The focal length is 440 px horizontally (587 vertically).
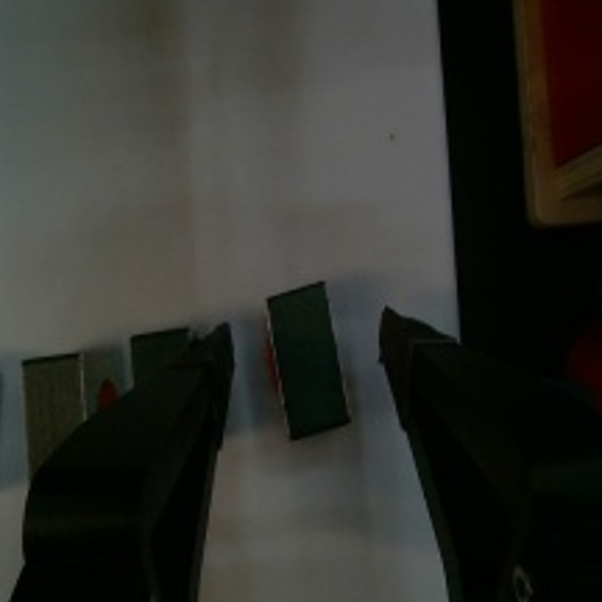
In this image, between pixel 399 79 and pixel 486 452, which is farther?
pixel 399 79

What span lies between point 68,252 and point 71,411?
0.186 feet

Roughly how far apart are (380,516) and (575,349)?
0.095m

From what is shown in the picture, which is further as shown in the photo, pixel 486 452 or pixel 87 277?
pixel 87 277

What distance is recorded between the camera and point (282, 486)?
6.98 inches

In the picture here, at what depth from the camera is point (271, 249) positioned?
0.583 ft

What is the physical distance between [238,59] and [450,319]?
0.388 feet

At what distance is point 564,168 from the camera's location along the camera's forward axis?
0.559 ft

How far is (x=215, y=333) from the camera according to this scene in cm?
13.1

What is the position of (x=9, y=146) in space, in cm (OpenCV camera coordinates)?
(-12.0, -4.8, 17.3)

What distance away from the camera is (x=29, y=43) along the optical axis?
17.4cm

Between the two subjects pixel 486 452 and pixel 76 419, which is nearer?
pixel 486 452

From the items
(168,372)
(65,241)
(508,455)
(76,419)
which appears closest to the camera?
(508,455)

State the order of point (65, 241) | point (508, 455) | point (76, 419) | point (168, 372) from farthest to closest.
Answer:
point (65, 241), point (76, 419), point (168, 372), point (508, 455)

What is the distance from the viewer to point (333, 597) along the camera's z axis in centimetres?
17.8

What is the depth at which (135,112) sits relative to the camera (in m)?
0.175

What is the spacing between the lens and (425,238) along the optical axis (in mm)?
180

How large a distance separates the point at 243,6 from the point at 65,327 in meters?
0.123

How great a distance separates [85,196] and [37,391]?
2.52 inches

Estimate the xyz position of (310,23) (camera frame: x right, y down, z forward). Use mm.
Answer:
(4, -86, 179)

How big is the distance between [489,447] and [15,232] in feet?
0.595

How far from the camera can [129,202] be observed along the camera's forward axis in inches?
6.89

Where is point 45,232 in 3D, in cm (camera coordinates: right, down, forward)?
(-10.4, -2.1, 17.3)
